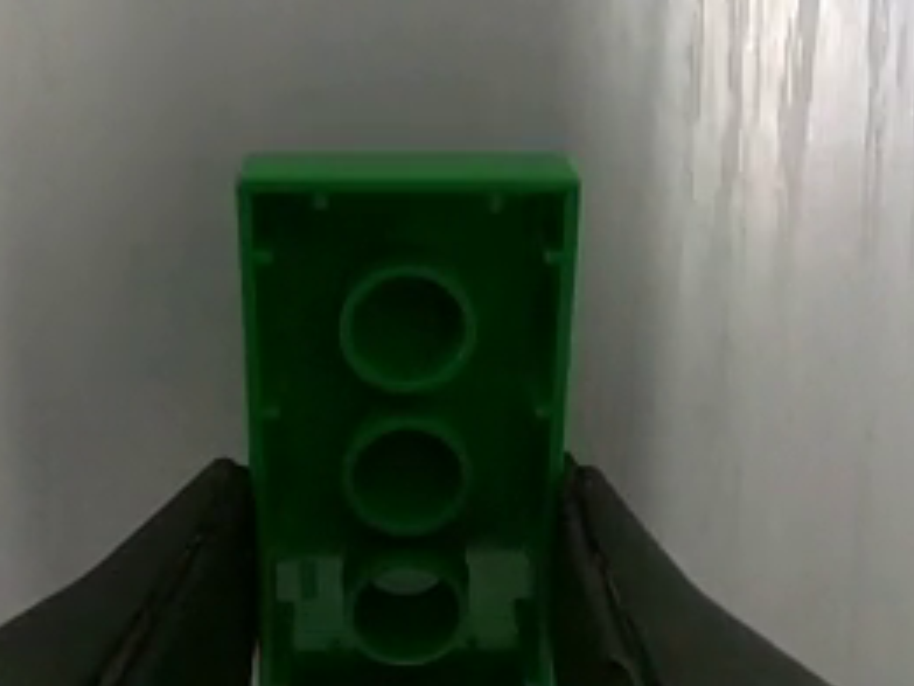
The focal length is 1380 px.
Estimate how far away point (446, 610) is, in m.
0.140
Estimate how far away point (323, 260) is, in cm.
12.9
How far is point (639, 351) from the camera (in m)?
0.153
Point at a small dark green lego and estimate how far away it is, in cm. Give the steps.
Pixel: (407, 281)
Endpoints: (250, 449), (562, 449)
Apparent size = 562 - 250 = 312 px
Physical size ≈ 3.0 cm
Depth = focal length · physical size / apparent size = 1380 · 3.0 / 312 = 13.3 cm
